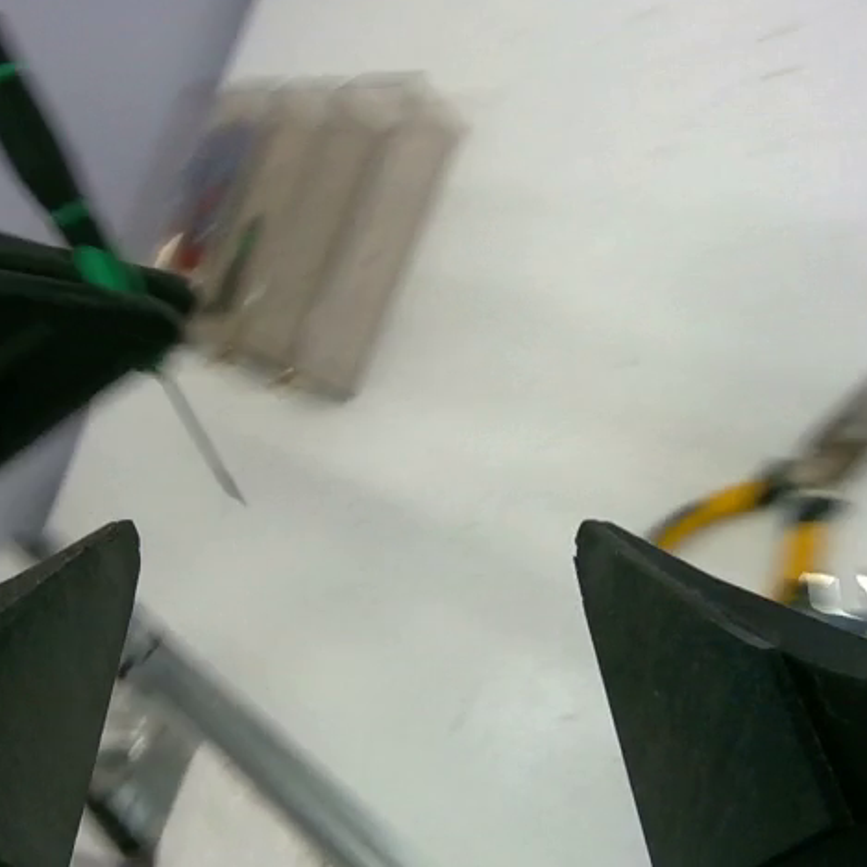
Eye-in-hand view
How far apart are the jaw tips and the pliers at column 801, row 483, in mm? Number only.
284

